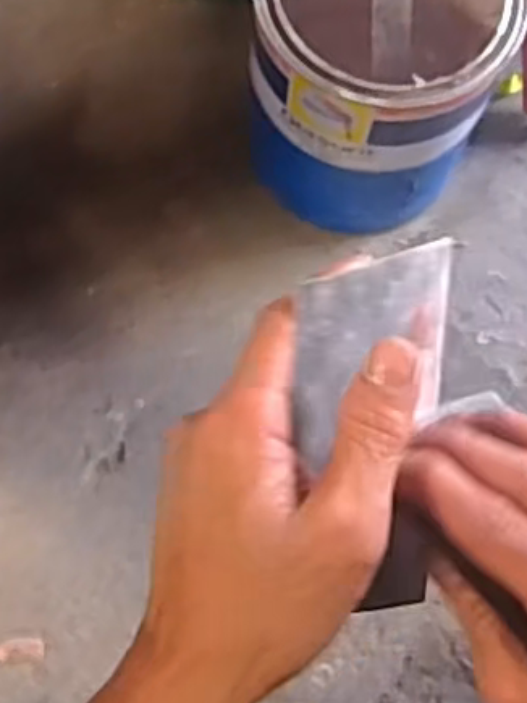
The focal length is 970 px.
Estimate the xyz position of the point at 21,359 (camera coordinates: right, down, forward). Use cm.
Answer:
(-18.0, 0.5, 72.4)

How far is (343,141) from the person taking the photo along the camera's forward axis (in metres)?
0.603

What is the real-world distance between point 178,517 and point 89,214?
0.488 meters

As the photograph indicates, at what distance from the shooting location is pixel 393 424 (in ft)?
0.992

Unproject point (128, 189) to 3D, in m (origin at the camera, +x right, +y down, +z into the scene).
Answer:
(-0.107, -0.128, 0.762)

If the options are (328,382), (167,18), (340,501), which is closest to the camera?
(340,501)

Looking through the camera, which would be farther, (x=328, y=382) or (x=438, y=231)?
(x=438, y=231)

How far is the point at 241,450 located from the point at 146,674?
0.075 m

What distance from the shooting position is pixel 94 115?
780mm

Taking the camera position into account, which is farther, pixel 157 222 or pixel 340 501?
pixel 157 222

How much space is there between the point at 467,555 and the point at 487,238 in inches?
18.83

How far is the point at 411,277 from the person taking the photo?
0.363m

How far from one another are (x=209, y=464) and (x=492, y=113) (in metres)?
0.569

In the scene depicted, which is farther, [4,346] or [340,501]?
[4,346]

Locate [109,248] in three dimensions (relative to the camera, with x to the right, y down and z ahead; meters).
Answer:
(-0.120, -0.081, 0.750)

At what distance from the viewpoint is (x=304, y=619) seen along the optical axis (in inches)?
11.61

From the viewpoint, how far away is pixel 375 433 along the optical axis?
0.300 metres

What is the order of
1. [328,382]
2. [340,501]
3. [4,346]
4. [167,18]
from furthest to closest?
1. [167,18]
2. [4,346]
3. [328,382]
4. [340,501]

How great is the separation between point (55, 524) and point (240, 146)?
0.320 meters

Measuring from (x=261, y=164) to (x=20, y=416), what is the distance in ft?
0.861

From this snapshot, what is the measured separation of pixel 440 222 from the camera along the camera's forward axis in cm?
76.3

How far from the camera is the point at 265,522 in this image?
292 mm

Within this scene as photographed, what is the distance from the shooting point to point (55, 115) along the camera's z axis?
0.782 meters
